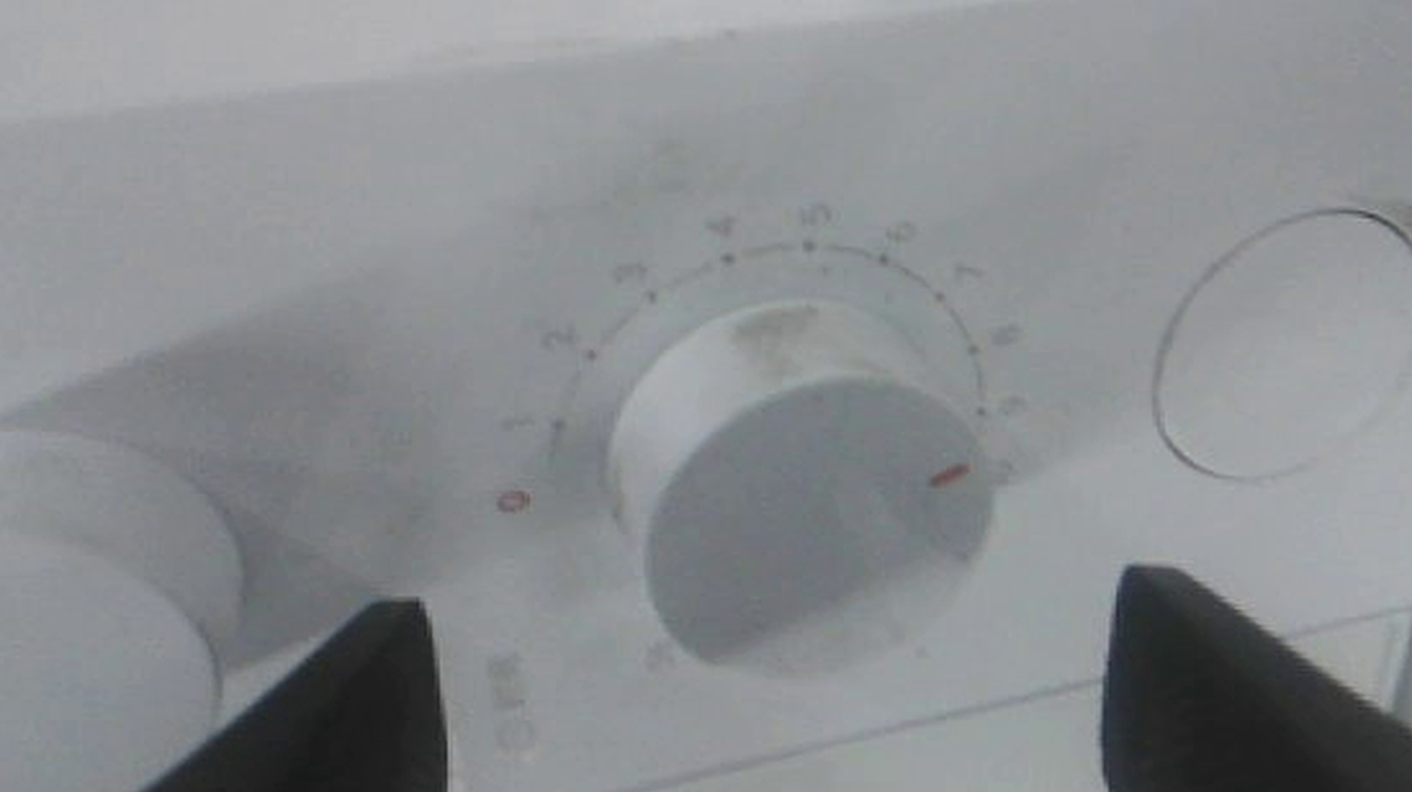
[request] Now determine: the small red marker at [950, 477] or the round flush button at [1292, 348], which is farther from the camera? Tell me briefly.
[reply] The round flush button is the more distant one.
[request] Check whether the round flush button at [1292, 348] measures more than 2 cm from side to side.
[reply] yes
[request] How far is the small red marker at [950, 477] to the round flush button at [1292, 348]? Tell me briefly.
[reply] They're about 5.0 cm apart.
